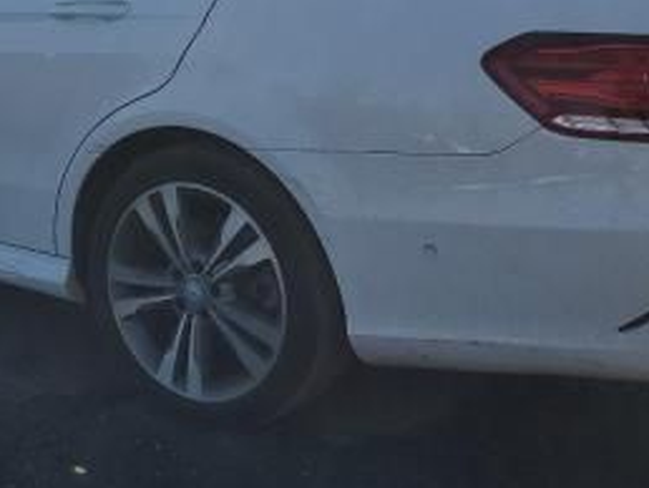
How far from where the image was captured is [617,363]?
297 centimetres

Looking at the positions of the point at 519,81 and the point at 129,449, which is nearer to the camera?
the point at 519,81

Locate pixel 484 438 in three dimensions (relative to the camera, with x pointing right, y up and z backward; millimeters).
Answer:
(410, -504, -3542)

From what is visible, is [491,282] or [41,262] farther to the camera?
[41,262]

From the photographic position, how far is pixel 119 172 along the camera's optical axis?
3431mm

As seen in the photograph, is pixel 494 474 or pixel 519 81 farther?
pixel 494 474

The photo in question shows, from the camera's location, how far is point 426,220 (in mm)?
2980

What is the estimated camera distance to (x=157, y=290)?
3496mm

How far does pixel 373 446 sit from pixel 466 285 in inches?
25.8

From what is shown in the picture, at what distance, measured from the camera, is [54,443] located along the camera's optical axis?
11.2 feet

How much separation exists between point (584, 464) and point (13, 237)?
1635 mm

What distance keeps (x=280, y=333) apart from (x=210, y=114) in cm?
58

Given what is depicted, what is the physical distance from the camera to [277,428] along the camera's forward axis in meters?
3.50

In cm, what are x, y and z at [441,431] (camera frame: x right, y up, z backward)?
(30, -49, -356)

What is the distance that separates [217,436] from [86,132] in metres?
0.87

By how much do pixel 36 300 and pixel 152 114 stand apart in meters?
1.37

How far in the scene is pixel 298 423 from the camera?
3.54 metres

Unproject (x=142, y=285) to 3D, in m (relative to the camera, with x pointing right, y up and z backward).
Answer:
(-0.49, -0.11, -3.51)

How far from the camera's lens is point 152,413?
3.59m

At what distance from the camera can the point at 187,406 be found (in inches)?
137

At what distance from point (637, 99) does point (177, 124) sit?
1.09 m
